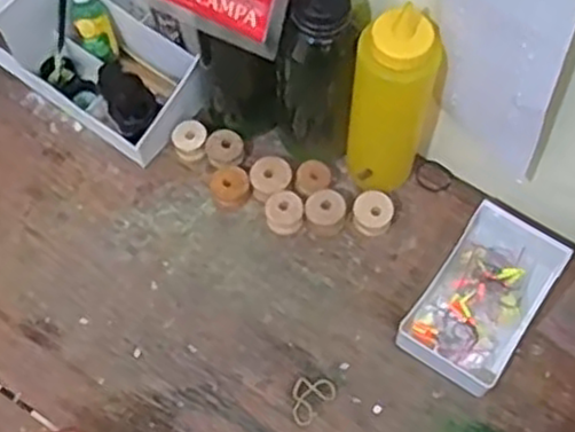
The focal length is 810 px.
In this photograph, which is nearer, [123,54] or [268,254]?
[268,254]

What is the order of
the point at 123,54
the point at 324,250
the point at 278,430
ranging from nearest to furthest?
the point at 278,430, the point at 324,250, the point at 123,54

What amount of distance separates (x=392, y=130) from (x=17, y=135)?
1.105ft

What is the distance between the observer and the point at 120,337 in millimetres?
658

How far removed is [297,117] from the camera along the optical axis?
67.7 centimetres

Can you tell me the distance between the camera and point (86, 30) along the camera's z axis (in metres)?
0.724

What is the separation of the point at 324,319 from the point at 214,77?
0.223 m

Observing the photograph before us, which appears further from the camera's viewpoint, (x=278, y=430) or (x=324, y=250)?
(x=324, y=250)

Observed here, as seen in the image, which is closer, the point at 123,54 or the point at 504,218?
the point at 504,218

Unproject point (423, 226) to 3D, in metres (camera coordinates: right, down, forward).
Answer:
(0.117, 0.009, 0.697)

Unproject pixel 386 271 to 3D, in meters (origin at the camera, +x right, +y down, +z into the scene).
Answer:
(0.083, 0.046, 0.678)

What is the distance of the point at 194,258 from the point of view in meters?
0.686

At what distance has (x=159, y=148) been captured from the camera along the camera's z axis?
0.713 meters

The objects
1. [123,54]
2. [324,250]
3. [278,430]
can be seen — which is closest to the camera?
[278,430]

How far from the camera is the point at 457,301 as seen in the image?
651 millimetres

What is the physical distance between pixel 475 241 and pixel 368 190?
10.0 centimetres

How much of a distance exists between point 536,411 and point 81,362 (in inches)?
14.17

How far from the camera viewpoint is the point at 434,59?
1.859 ft

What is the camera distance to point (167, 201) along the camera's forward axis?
70.9cm

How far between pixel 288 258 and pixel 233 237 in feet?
0.172

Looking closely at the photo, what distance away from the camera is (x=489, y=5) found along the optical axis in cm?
49.7

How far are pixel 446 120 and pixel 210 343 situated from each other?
0.875ft

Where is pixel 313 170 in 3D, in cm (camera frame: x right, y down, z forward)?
(2.2, -3.9, 69.4)
